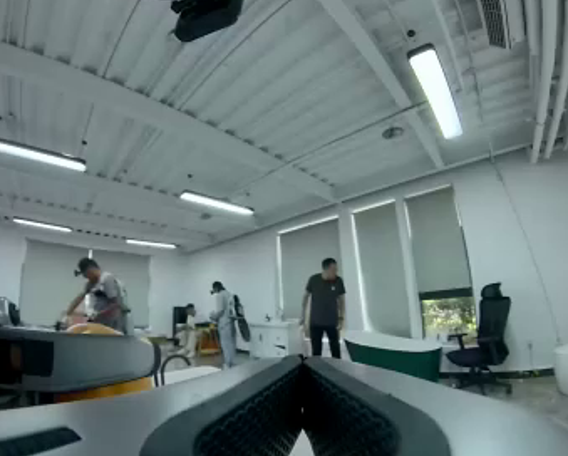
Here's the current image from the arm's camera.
From the viewpoint, the surface at (240, 155) is farther than the surface at (106, 29) by approximately 1.4 metres.
Between the surface at (349, 344) and the surface at (304, 98), the one lying at greater depth is the surface at (349, 344).
The distance between the lens and the surface at (387, 287) is 3.4 metres.
Seen from the camera, the surface at (273, 250) lies further off than the surface at (508, 193) by about 2.6 metres.
A straight line from the surface at (349, 344) to the surface at (387, 287) would be 1.1 metres long.
